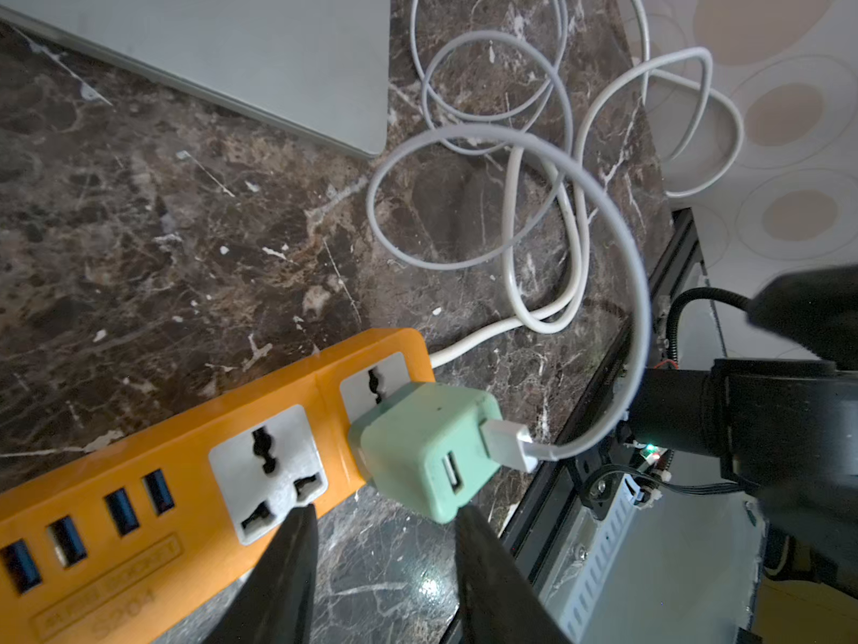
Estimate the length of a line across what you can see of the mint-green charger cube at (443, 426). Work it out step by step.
Physical span ≈ 4.8 cm
Edges: (381, 493), (479, 389)
Span in the image = √((479 - 381)² + (493 - 389)²) = 143 px
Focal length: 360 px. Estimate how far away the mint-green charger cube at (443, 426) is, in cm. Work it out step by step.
Distance from the camera = focal length × physical span / span in the image = 360 × 4.8 / 143 = 12.1 cm
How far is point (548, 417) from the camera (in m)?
0.278
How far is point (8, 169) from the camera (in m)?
0.113
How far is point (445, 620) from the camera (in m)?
0.208
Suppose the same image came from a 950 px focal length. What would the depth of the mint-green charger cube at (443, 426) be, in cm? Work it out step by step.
Distance from the camera = focal length × physical span / span in the image = 950 × 4.8 / 143 = 31.9 cm
